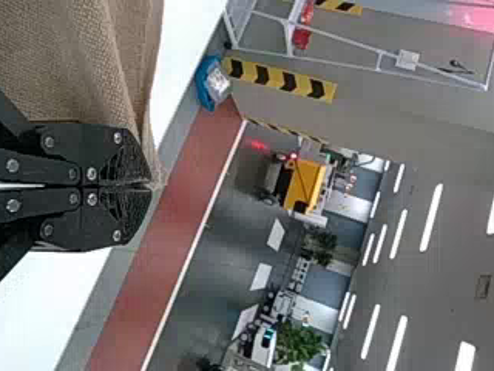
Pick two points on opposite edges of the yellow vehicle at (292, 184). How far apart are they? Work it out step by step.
True size: about 70.7 cm
Opposite edges: (285, 209), (300, 160)
Apparent size = sqrt((300 - 285)^2 + (209 - 160)^2) = 51 px
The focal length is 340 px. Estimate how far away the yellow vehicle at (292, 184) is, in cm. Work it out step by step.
Distance from the camera = focal length * true size / apparent size = 340 * 70.7 / 51 = 471.3 cm
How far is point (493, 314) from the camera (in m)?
3.089
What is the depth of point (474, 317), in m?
3.403
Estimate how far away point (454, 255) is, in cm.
445.1
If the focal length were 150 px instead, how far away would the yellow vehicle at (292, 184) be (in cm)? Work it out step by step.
Distance from the camera = focal length * true size / apparent size = 150 * 70.7 / 51 = 207.9 cm
